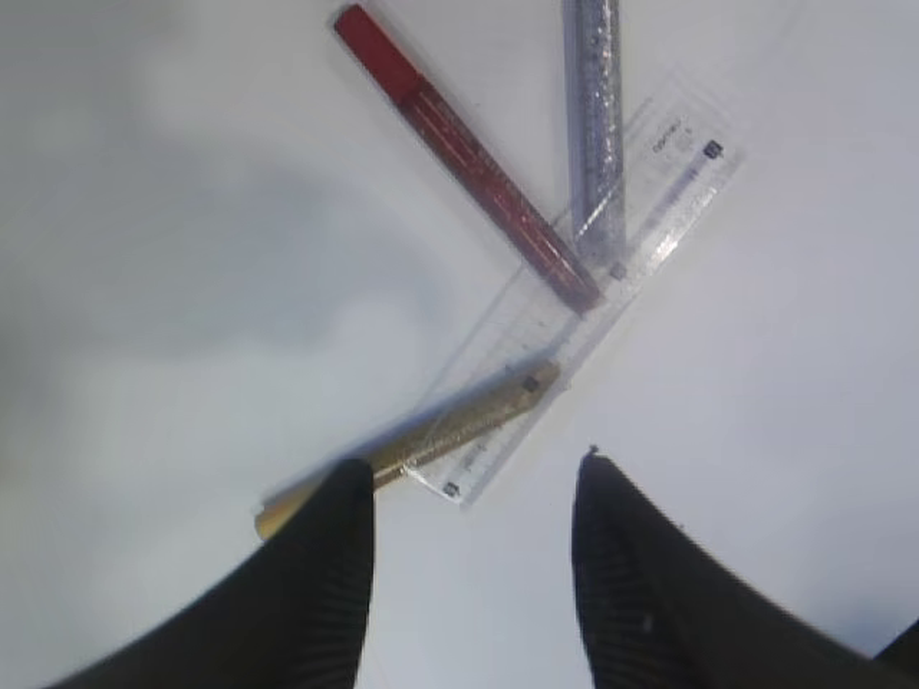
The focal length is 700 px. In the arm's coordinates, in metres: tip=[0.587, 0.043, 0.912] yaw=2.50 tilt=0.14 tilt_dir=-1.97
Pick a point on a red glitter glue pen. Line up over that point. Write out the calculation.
Red glitter glue pen: pixel (422, 106)
Going straight down, the gripper lands at: (482, 322)
Error right in the picture: about -0.020 m
Error up in the picture: about 0.074 m
Picture right, in the arm's axes = (cos(yaw), sin(yaw)) = (cos(2.50), sin(2.50)) = (-0.801, 0.598)
Picture up, in the arm's axes = (-sin(yaw), cos(yaw)) = (-0.598, -0.801)
Move = error right * picture right + error up * picture up = -0.020 * (-0.801, 0.598) + 0.074 * (-0.598, -0.801) = (-0.028, -0.071) m
New position = tip + move = (0.587, 0.043) + (-0.028, -0.071) = (0.559, -0.028) m
Length of the move = sqrt((-0.028)^2 + (-0.071)^2) = 0.076 m
Lined up before moving (within 0.02 m)? 0.076 >= 0.02, so no
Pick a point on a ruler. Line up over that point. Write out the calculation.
Ruler: pixel (681, 151)
Going straight down, the gripper lands at: (482, 322)
Error right in the picture: about 0.066 m
Error up in the picture: about 0.060 m
Picture right, in the arm's axes = (cos(yaw), sin(yaw)) = (cos(2.50), sin(2.50)) = (-0.801, 0.598)
Picture up, in the arm's axes = (-sin(yaw), cos(yaw)) = (-0.598, -0.801)
Move = error right * picture right + error up * picture up = 0.066 * (-0.801, 0.598) + 0.060 * (-0.598, -0.801) = (-0.089, -0.009) m
New position = tip + move = (0.587, 0.043) + (-0.089, -0.009) = (0.498, 0.034) m
Length of the move = sqrt((-0.089)^2 + (-0.009)^2) = 0.089 m
Lined up before moving (within 0.02 m)? 0.089 >= 0.02, so no
